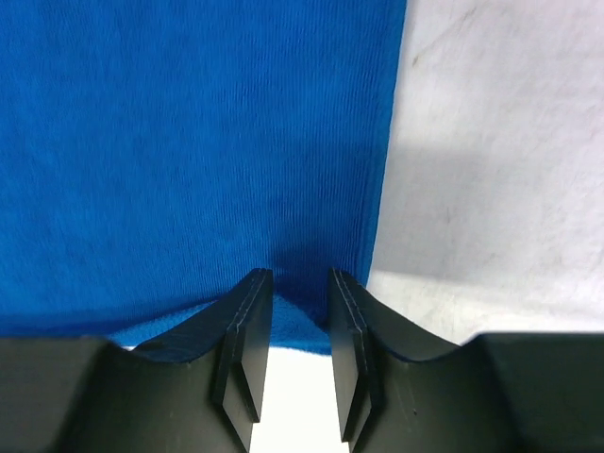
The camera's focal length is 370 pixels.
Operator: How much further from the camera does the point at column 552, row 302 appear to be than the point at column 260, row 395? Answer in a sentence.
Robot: The depth of the point at column 552, row 302 exceeds that of the point at column 260, row 395 by 33 millimeters.
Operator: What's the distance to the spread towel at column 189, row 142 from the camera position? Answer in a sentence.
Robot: The spread towel at column 189, row 142 sits 139 millimeters from the camera.
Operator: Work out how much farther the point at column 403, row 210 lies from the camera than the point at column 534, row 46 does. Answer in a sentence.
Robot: The offset in depth of the point at column 403, row 210 relative to the point at column 534, row 46 is 34 millimeters.
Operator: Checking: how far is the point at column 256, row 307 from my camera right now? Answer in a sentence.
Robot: From the viewpoint of this photo, the point at column 256, row 307 is 104 millimeters away.
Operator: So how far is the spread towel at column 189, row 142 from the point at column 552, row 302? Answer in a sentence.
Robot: The segment joining the spread towel at column 189, row 142 and the point at column 552, row 302 has a length of 159 millimeters.
